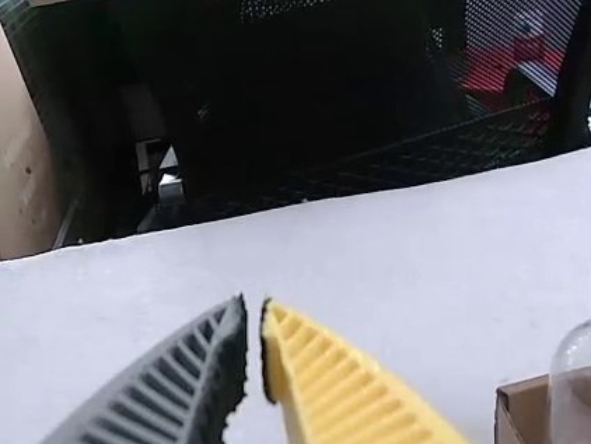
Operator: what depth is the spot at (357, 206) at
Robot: 430 mm.
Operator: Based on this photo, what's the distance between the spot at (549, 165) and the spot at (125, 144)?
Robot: 1361 mm.
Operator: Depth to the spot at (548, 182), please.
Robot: 422 mm.
